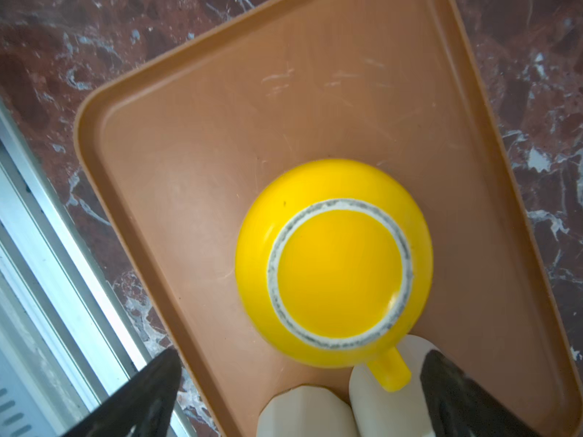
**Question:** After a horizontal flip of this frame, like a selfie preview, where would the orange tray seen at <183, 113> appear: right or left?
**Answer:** Right

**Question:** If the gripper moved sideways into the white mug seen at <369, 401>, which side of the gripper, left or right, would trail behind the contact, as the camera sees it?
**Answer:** Left

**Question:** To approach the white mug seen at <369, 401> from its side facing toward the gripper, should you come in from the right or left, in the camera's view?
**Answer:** Left

